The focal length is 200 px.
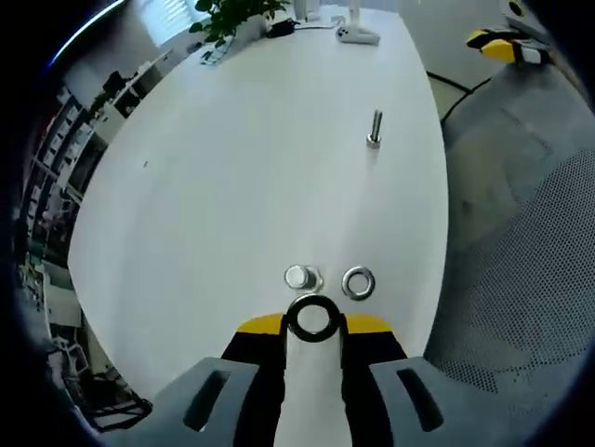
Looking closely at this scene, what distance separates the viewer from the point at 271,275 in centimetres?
22.0

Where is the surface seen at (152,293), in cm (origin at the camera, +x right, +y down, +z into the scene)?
(-25.5, 10.8, 23.0)

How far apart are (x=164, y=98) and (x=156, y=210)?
1.851 feet

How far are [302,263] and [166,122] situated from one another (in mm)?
537

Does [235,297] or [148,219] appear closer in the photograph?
[235,297]

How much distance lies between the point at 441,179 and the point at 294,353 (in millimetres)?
297

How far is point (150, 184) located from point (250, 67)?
415 millimetres

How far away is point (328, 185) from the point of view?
0.247 metres

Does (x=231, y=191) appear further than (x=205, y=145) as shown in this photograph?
No

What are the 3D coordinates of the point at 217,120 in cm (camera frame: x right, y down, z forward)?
(-19.1, -21.9, 33.0)

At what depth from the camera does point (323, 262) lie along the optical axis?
0.218 metres

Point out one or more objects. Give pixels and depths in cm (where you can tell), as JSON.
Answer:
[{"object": "dark ring washer", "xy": [312, 318]}, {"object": "silver washer", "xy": [358, 281], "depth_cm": 20.6}, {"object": "white table", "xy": [231, 167], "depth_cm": 27.9}, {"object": "thick threaded stud", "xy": [301, 277], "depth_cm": 14.6}, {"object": "thin bolt", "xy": [374, 129], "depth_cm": 22.7}]

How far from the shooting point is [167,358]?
0.194 meters

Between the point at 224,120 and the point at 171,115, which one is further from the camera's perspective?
the point at 171,115

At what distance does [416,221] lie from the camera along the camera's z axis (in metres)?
0.217

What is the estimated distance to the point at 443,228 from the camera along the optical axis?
0.209 metres

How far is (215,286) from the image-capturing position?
8.80 inches

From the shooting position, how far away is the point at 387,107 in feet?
0.934
